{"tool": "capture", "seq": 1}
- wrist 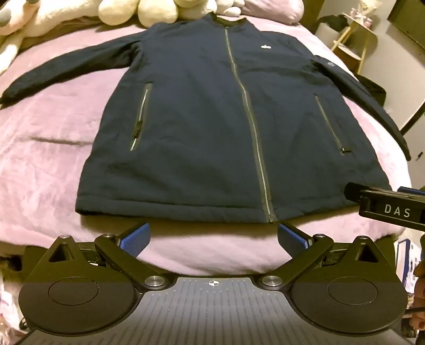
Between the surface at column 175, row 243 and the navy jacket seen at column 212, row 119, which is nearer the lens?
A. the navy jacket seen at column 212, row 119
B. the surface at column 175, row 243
B.

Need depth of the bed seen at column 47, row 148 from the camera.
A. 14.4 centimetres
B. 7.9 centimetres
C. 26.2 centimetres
C.

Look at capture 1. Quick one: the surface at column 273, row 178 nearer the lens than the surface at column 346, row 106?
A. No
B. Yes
B.

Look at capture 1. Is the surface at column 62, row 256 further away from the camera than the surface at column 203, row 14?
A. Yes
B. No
B.

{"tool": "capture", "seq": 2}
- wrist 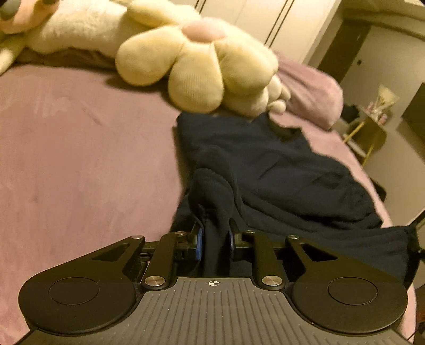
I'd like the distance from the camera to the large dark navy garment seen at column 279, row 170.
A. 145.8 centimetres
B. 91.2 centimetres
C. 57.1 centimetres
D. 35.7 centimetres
D.

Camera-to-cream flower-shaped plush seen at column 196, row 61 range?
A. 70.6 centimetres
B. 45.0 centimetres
B.

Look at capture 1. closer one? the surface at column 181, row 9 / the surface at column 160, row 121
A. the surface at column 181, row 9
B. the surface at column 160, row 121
B.

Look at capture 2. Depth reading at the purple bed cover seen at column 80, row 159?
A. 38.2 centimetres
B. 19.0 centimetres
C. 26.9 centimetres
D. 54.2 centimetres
C.

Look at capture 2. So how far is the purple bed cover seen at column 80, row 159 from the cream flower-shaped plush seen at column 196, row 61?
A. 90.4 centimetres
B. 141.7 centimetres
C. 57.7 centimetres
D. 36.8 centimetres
D.

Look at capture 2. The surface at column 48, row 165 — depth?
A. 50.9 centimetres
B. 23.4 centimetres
B.

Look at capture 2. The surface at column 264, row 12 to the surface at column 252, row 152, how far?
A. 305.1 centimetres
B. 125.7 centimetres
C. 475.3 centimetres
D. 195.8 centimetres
D.

